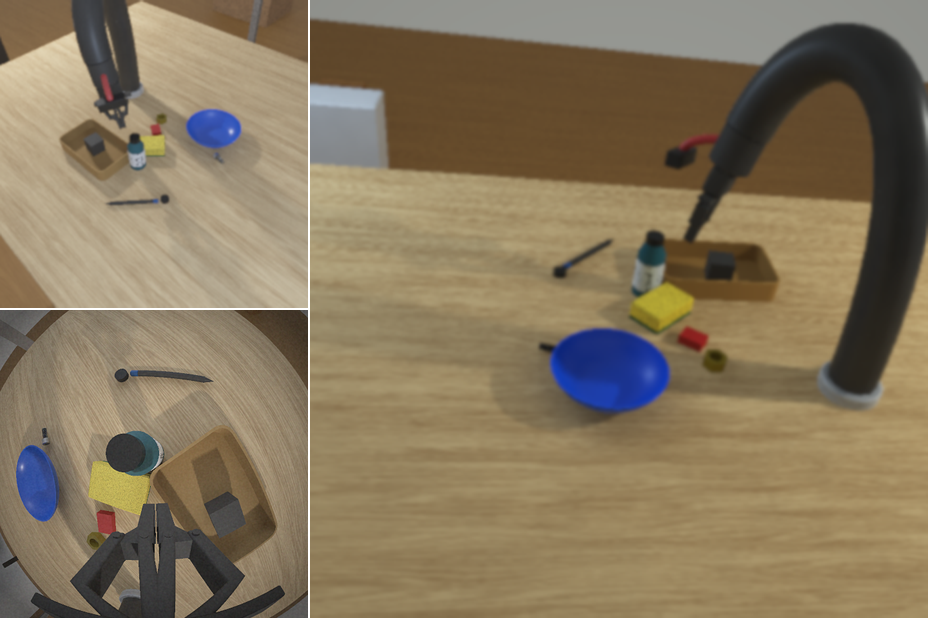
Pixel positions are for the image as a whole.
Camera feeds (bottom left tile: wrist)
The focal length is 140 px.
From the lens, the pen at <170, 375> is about 193mm away.
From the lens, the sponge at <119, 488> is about 193mm away.
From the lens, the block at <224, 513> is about 160mm away.
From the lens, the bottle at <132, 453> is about 106mm away.
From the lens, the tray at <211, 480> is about 201mm away.
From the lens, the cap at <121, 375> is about 203mm away.
